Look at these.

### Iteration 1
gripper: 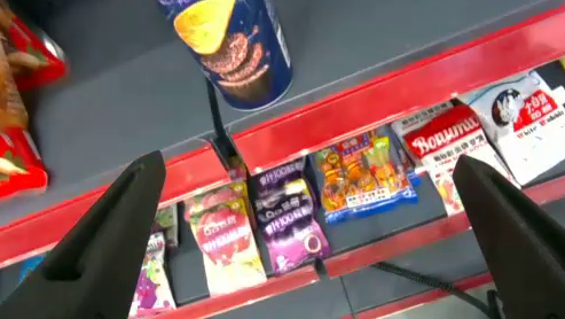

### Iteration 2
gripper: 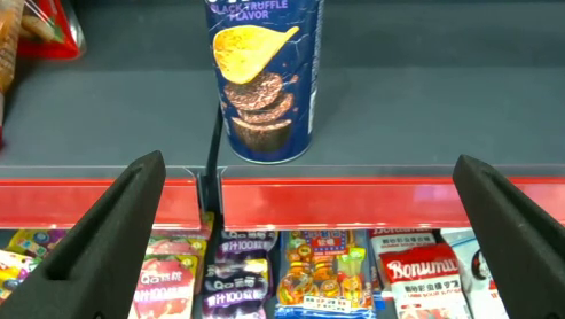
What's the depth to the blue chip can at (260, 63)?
About 22.5 cm
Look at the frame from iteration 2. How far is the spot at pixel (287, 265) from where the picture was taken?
About 63.3 cm
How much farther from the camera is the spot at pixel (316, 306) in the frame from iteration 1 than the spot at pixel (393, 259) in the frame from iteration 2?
38.9 cm
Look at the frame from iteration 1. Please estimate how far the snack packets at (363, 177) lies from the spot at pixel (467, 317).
About 62.9 cm
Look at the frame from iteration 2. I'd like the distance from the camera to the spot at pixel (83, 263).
About 7.8 cm
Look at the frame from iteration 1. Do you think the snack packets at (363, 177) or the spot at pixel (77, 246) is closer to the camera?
The spot at pixel (77, 246)
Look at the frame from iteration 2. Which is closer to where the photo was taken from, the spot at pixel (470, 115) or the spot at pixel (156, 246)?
The spot at pixel (470, 115)
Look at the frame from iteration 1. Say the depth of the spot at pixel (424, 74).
About 29.5 cm
